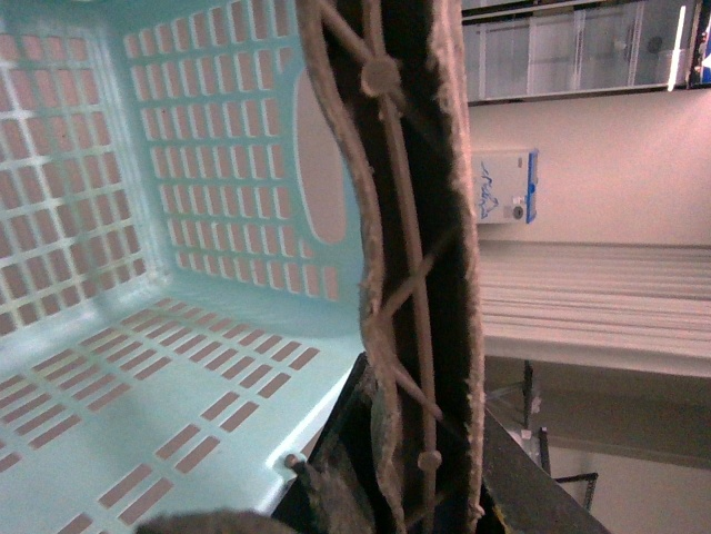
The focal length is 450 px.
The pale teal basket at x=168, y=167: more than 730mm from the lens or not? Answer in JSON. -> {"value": false}
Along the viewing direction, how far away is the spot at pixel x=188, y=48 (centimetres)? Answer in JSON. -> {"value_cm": 27.8}
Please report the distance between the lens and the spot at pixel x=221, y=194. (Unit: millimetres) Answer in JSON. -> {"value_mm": 313}
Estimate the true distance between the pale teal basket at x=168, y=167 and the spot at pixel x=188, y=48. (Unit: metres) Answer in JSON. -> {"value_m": 0.084}
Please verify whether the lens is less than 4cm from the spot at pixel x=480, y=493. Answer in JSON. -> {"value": false}
